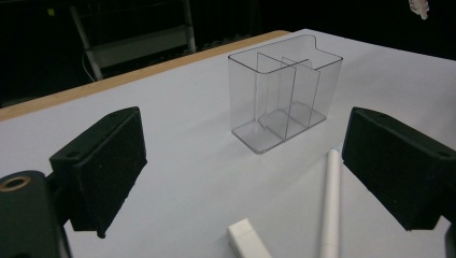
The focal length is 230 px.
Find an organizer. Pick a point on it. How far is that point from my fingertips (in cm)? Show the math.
Where the fingertips would meet: pixel (248, 133), depth: about 11.2 cm
Organizer: pixel (284, 91), depth: about 24.2 cm
Forward = object depth - fingertip depth = 24.2 - 11.2 = 13.0 cm
Right of the fingertips: about 4.8 cm
Down from the fingertips: about -4.1 cm
Distance = sqrt(forward^2 + right^2 + down^2) = sqrt(13.0^2 + 4.8^2 + (-4.1)^2) = 14.5 cm
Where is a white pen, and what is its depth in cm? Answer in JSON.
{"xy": [330, 203], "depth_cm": 20.7}
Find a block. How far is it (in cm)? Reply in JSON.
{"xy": [247, 239], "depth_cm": 17.6}
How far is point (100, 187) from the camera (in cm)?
6.6
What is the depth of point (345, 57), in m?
0.506
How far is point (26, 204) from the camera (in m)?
0.050
